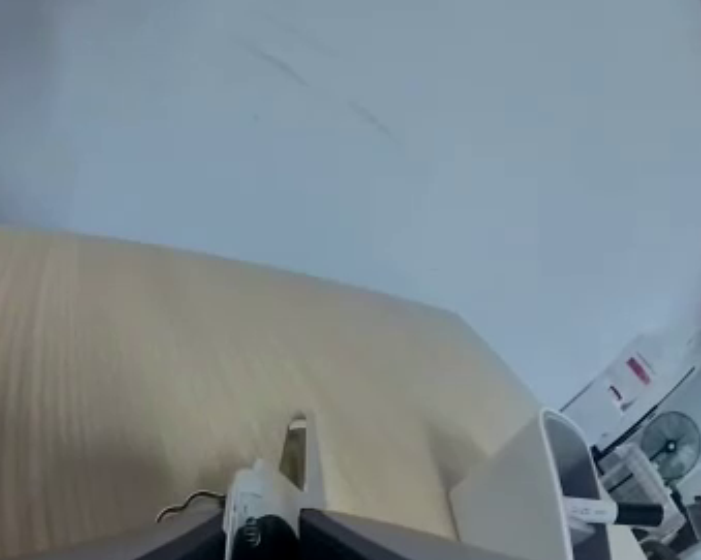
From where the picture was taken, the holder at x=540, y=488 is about 150mm away.
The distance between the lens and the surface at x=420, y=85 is 508mm.
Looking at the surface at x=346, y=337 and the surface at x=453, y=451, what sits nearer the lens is the surface at x=453, y=451.
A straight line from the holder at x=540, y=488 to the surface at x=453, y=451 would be 113mm long.
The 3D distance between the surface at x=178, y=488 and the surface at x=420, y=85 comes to 608mm.
